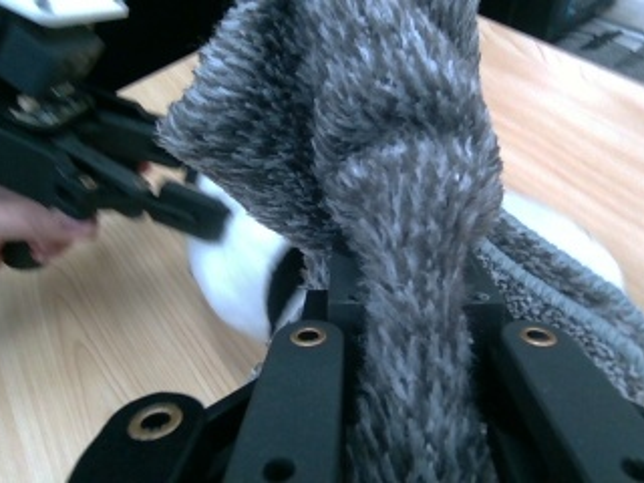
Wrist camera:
Find the depth of the surface at (628, 192).
29.0 centimetres.
The surface at (473, 147) from the surface at (628, 192), distance?
Around 28.6 centimetres.
Estimate how far the surface at (29, 89) lies from the surface at (208, 188) in the physical scene.
Roughly 9.2 centimetres in a straight line.
Report the depth value at the surface at (473, 147).
Looks like 7.7 centimetres.
Depth reading at the surface at (268, 155)?
9.1 centimetres or so.
